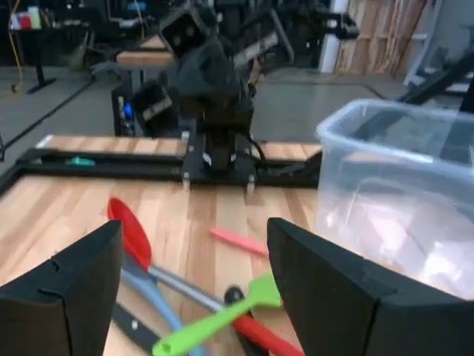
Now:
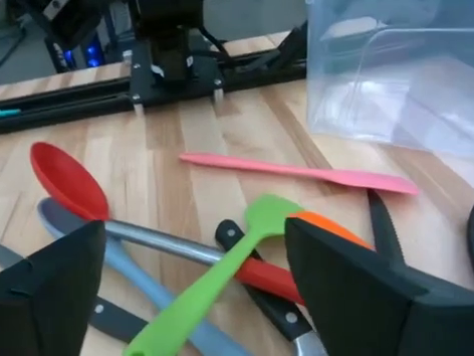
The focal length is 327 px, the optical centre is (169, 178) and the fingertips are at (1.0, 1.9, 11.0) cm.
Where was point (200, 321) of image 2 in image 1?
[200, 345]
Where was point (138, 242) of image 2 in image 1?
[168, 285]
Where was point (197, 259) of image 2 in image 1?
[207, 307]
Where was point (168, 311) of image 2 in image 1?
[179, 332]
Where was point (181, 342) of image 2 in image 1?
[183, 352]
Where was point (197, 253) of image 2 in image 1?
[208, 302]
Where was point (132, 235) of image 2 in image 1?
[164, 278]
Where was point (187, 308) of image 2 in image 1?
[192, 333]
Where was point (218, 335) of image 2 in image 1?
out of view
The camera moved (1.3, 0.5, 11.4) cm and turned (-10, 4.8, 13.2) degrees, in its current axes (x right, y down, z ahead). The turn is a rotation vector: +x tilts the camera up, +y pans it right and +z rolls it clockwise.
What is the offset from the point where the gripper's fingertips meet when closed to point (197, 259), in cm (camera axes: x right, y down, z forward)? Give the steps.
Same point in image 1: (207, 307)
Lens distortion: small
With the camera's turn undone = (207, 307) rotated by (10, -4.8, -13.2) degrees = (199, 236)
Disparity in y = 236 - 259 = -23 px
Pixels from centre = 236 - 178 = 58 px
Depth = (focal length × move down - pixels from centre × move ahead) / disparity = (327 × 0.5 - 58 × 11.4) / (-23) = (163.5 - 661.2) / (-23) = -497.7 / (-23) = 21.6 cm
Right of the camera = (x - centre x) × depth / focal length = (197 - 169) × 21.6 / 327 = 1.8 cm
Down from the camera = (y - centre y) × depth / focal length = (259 - 178) × 21.6 / 327 = 5.4 cm
Offset = (right, down, depth) - fingertips = (1.8, 5.4, 21.6) - (1.0, 1.9, 11.0) = (0.8, 3.5, 10.6) cm
Between the fingers? no
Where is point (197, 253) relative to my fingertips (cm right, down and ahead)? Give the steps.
Same point in image 1: (208, 302)
Lens distortion: small
With the camera's turn undone = (208, 302) rotated by (10, -4.8, -13.2) degrees = (199, 232)
Disparity in y = 232 - 253 = -21 px
Pixels from centre = 232 - 178 = 54 px
Depth = (focal length × move down - pixels from centre × move ahead) / disparity = (327 × 0.5 - 54 × 11.4) / (-21) = (163.5 - 615.6) / (-21) = -452.1 / (-21) = 21.5 cm
Right of the camera = (x - centre x) × depth / focal length = (197 - 169) × 21.5 / 327 = 1.8 cm
Down from the camera = (y - centre y) × depth / focal length = (253 - 178) × 21.5 / 327 = 4.9 cm
Offset = (right, down, depth) - fingertips = (1.8, 4.9, 21.5) - (1.0, 1.9, 11.0) = (0.8, 3.0, 10.5) cm
Between the fingers? no
